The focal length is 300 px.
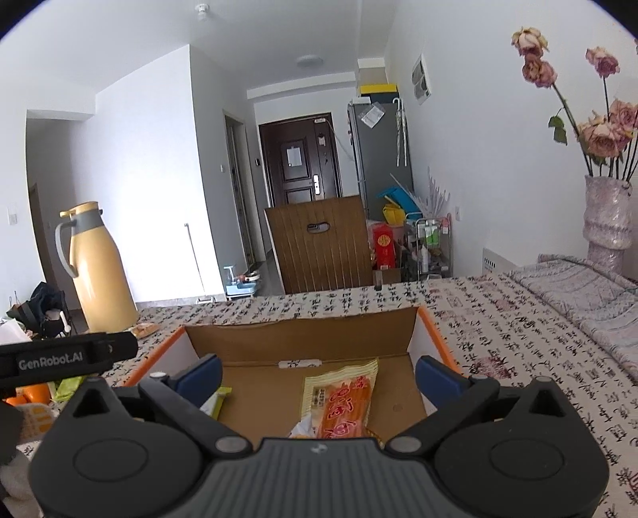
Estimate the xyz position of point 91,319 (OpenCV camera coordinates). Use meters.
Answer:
(-0.524, 0.073, 0.531)

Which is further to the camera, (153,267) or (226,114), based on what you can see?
(226,114)

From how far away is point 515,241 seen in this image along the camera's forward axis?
1041 millimetres

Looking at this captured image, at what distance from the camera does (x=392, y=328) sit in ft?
1.184

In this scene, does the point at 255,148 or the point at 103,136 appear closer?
the point at 103,136

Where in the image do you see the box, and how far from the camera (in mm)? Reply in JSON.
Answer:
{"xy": [303, 333], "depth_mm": 375}

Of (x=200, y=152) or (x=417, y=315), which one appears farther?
(x=200, y=152)

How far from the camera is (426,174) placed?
7.369 feet

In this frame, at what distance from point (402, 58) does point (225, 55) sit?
1.919 metres

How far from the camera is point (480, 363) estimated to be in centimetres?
32.5

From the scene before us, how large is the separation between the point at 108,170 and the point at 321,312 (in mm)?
3231

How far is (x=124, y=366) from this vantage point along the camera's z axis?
0.422 metres

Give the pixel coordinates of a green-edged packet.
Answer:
(215, 403)

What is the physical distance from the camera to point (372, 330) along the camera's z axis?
365 millimetres

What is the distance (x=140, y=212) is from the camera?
255.9cm

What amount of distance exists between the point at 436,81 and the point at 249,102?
3.421 meters

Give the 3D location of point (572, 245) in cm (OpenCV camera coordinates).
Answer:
(77.8, -13.0, 66.1)

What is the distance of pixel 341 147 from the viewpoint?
13.962 feet

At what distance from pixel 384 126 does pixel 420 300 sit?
265.5 cm
